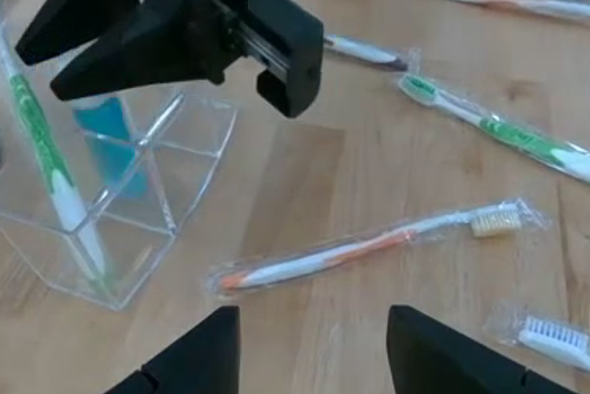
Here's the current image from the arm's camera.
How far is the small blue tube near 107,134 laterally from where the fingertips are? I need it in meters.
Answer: 0.098 meters to the left or so.
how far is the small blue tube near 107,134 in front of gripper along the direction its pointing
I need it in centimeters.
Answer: About 18.6 centimeters along the axis.
